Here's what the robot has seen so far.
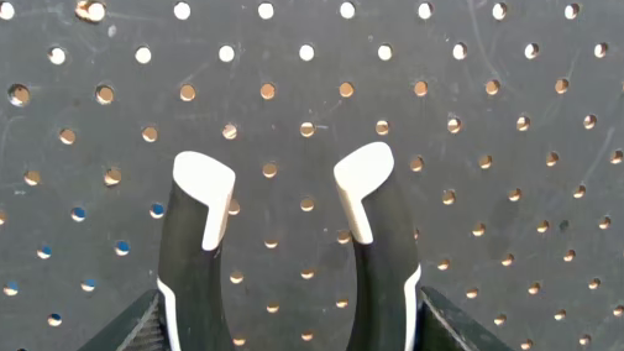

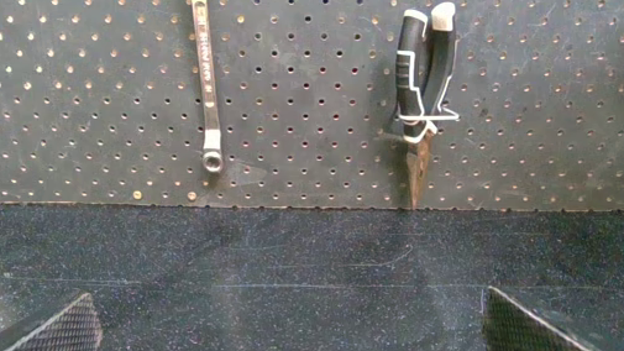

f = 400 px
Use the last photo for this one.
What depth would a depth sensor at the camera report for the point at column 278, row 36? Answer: It's 310 mm away.
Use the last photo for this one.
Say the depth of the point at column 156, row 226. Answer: Around 351 mm.
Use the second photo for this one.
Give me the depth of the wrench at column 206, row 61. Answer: The wrench at column 206, row 61 sits about 310 mm away.
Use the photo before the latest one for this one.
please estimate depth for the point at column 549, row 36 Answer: Close to 147 mm.
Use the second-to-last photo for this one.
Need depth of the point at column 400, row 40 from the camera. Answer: I'd say 137 mm.
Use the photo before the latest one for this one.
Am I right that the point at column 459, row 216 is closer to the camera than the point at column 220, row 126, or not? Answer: no
